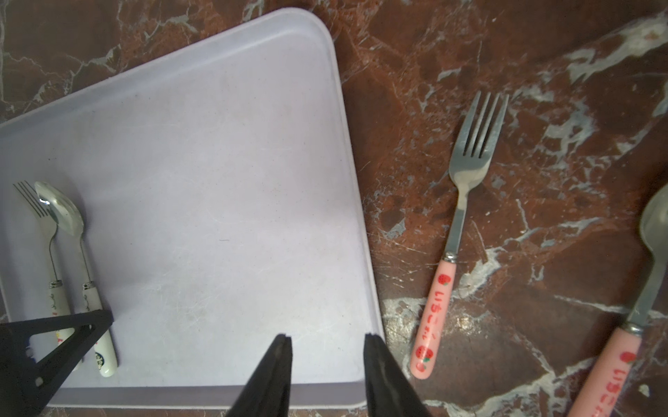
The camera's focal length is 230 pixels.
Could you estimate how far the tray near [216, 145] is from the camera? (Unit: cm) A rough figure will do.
19 centimetres or so.
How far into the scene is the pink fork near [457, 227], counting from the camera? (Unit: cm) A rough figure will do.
Somewhere near 16 centimetres.
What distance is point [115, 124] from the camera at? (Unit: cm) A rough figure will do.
It's roughly 21 centimetres from the lens.
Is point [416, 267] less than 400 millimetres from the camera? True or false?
true
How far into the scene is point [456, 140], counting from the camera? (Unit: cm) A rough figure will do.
Somewhere near 16 centimetres.
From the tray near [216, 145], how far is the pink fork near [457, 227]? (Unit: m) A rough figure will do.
Straight line: 0.19 metres.
